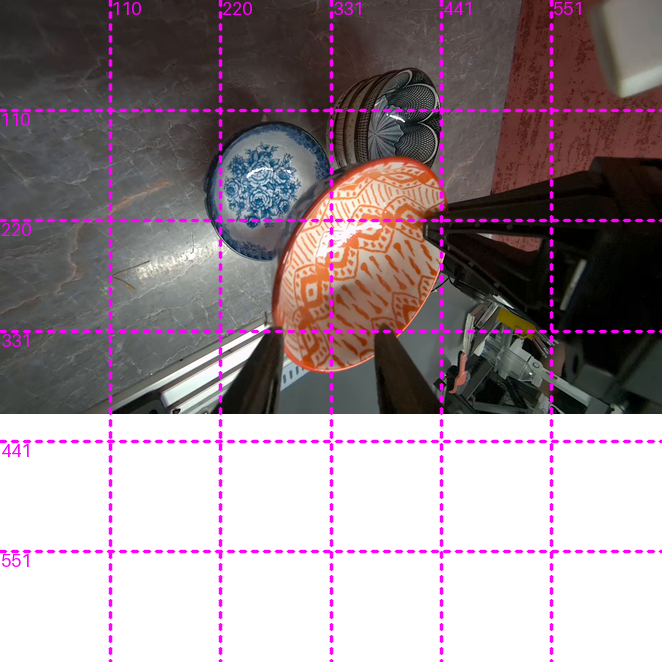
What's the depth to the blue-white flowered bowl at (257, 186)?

24.4 centimetres

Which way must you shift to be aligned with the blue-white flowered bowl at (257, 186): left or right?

left

